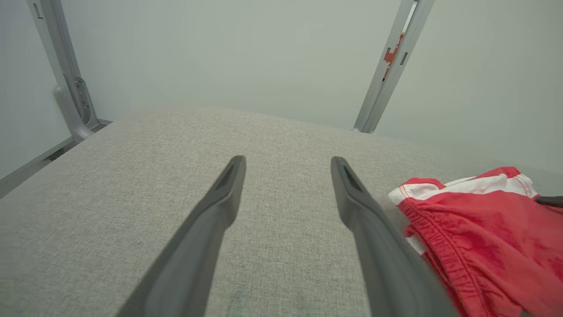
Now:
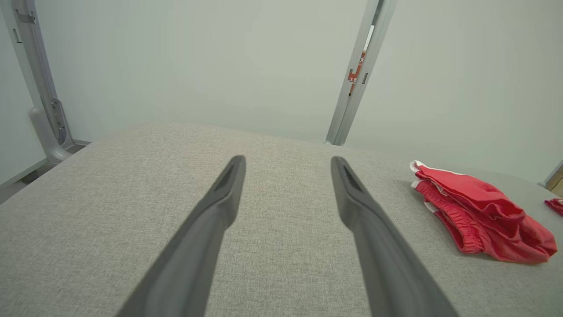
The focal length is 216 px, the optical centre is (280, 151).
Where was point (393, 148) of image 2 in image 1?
[429, 138]
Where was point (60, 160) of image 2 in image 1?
[83, 139]
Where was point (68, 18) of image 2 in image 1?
out of view
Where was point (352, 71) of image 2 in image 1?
[390, 50]
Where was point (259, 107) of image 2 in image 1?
[284, 89]
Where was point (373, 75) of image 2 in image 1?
[413, 57]
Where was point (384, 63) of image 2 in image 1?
[428, 41]
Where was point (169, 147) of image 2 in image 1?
[190, 131]
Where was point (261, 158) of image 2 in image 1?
[289, 146]
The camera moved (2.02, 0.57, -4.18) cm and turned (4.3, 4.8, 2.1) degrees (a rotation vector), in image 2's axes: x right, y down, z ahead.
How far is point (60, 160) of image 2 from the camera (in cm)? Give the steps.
In image 1: (83, 139)
Lens distortion: too large to triangulate
Depth ≈ 67.1 cm
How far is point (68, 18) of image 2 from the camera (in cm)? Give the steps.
In image 1: out of view, so can't triangulate
Depth ≈ 60.0 cm
